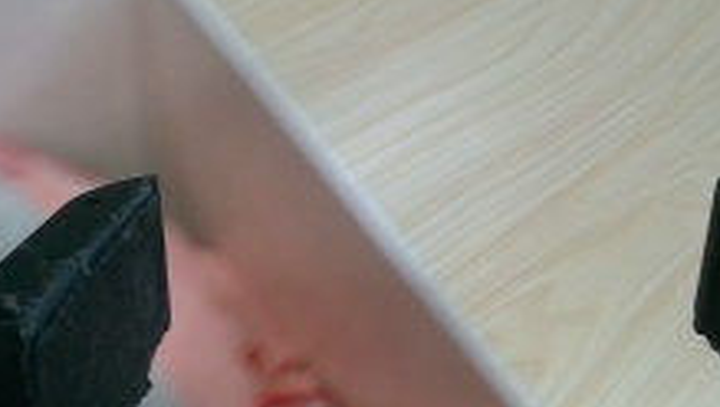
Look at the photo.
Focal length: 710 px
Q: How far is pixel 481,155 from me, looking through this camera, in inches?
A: 13.8
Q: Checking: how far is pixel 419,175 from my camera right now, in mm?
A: 337
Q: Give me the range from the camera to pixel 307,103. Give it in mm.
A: 340
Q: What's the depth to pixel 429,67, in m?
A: 0.369
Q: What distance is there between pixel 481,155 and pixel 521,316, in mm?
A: 82
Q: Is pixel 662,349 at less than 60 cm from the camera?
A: Yes.
